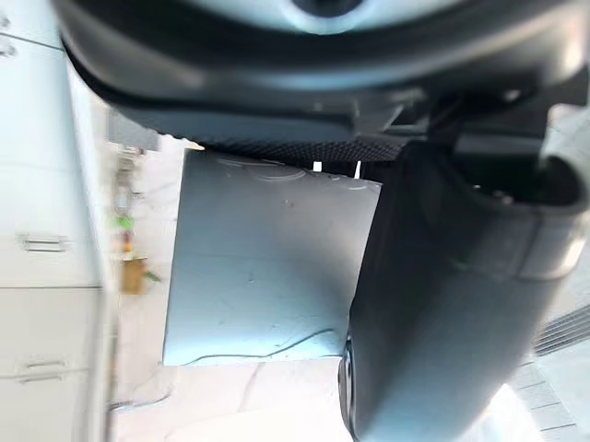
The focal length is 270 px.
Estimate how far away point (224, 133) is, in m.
0.06
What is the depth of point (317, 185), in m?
0.09
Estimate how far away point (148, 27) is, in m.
0.04
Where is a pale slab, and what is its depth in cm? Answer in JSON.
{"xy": [266, 259], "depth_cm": 8.0}
